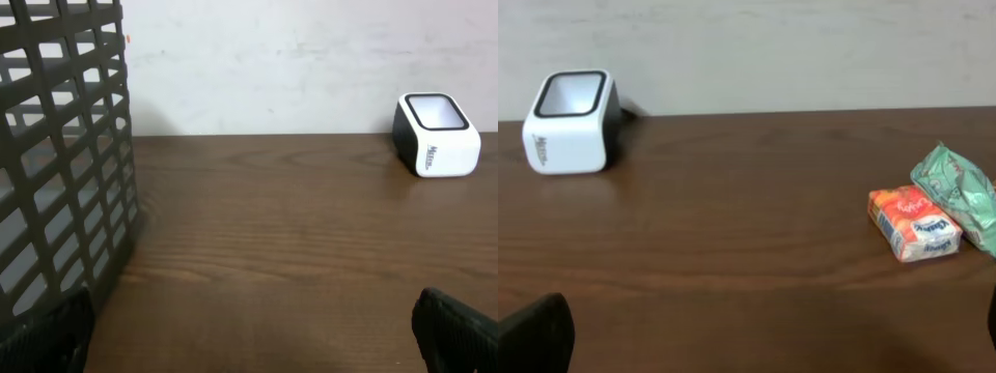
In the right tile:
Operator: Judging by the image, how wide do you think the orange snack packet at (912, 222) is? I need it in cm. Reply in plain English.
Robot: Close to 5.2 cm.
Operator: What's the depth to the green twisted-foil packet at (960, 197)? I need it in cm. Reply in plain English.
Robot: 34.6 cm or so.
